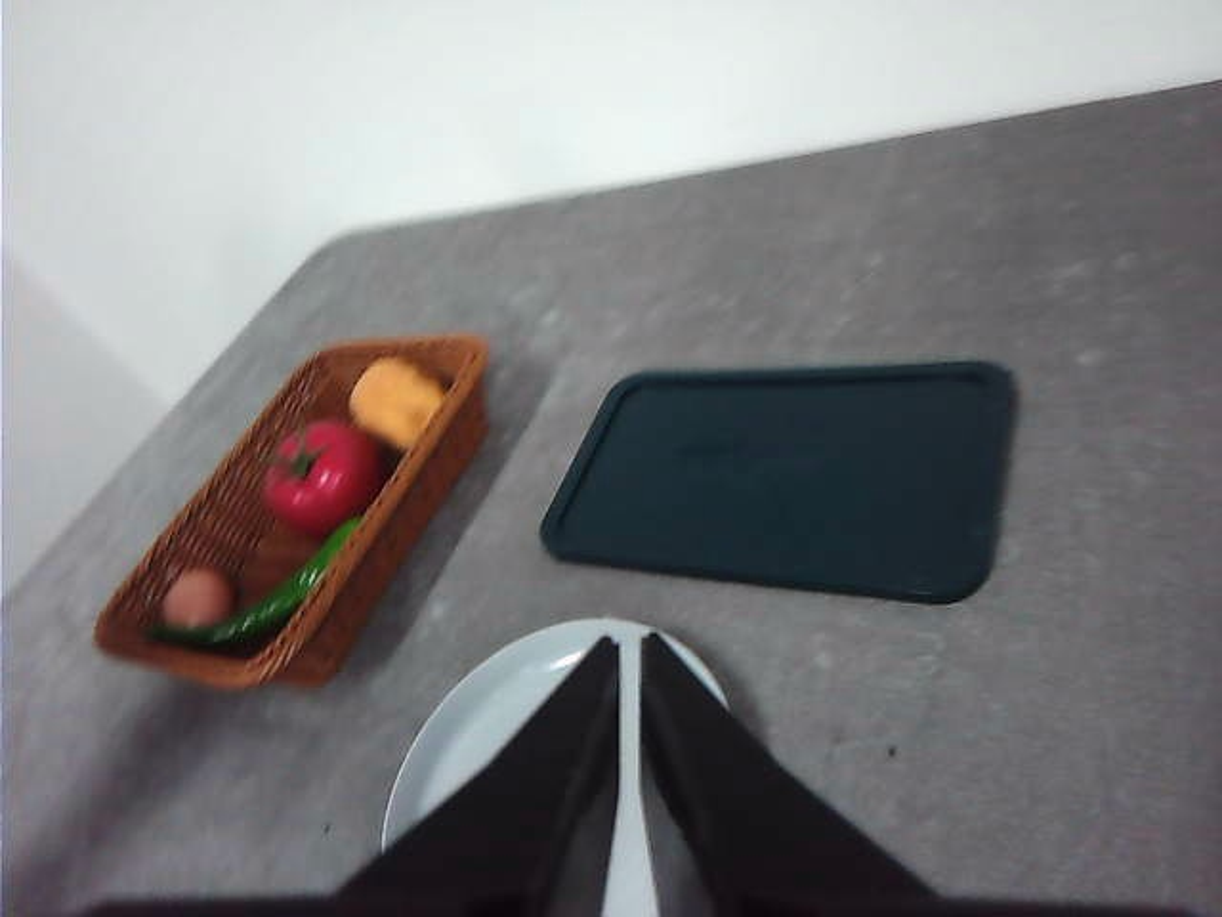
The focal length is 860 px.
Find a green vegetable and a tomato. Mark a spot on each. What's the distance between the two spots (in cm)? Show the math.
Green vegetable: pixel (260, 619), depth ≈ 55.6 cm
Tomato: pixel (325, 476), depth ≈ 58.6 cm
Gap in the image plane ≈ 9.7 cm
Depth gap = 58.6 − 55.6 = 3.0 cm
Total distance = √(gap in the image plane² + depth gap²) = √(9.7² + 3.0²) = 10.2 cm
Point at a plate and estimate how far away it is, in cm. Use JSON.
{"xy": [489, 705], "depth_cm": 47.6}
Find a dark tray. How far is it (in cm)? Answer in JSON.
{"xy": [804, 478], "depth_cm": 49.7}
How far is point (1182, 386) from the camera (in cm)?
43.9
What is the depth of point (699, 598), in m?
0.474
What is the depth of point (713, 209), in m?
0.741
